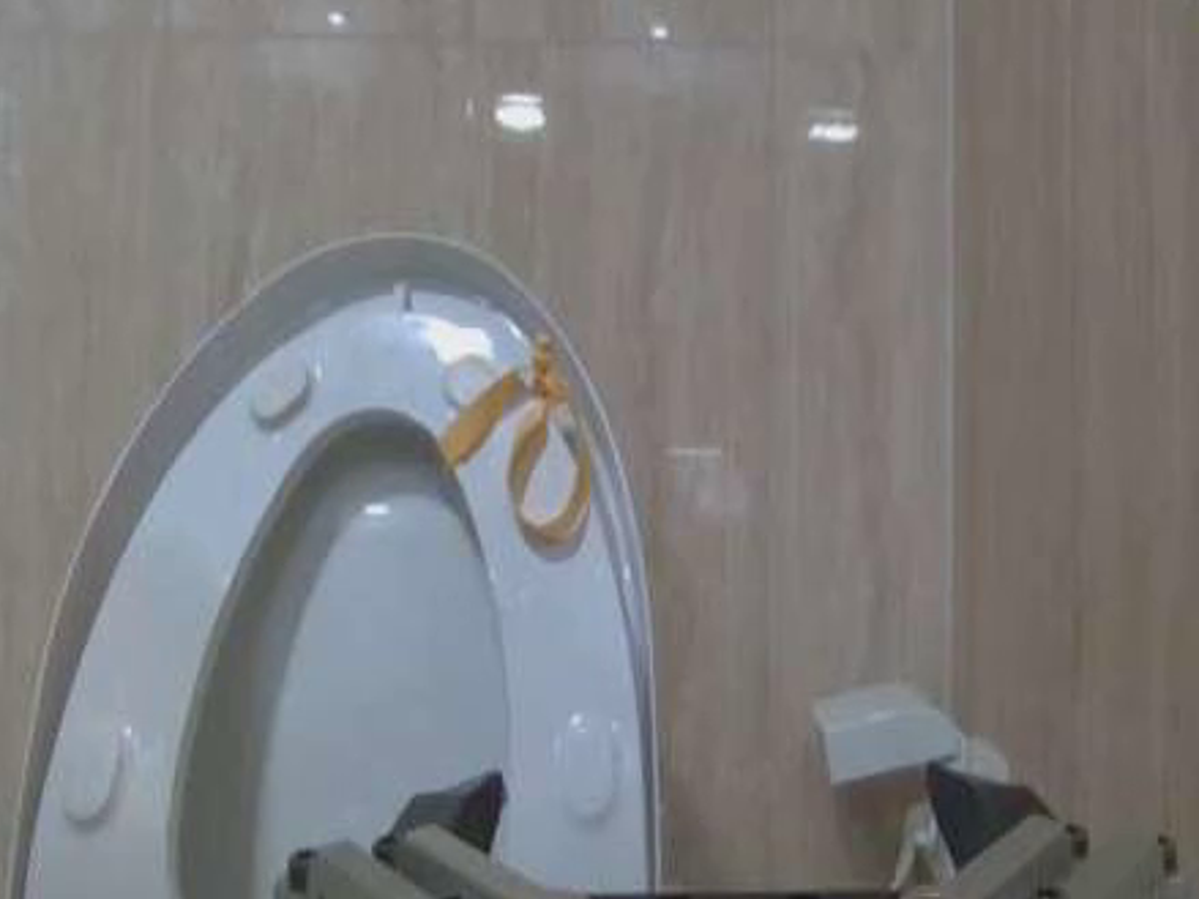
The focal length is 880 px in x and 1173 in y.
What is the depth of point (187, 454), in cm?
58.8
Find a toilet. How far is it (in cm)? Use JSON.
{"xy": [315, 624], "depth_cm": 60.5}
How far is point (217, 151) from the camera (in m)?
0.859
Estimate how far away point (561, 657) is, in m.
0.543
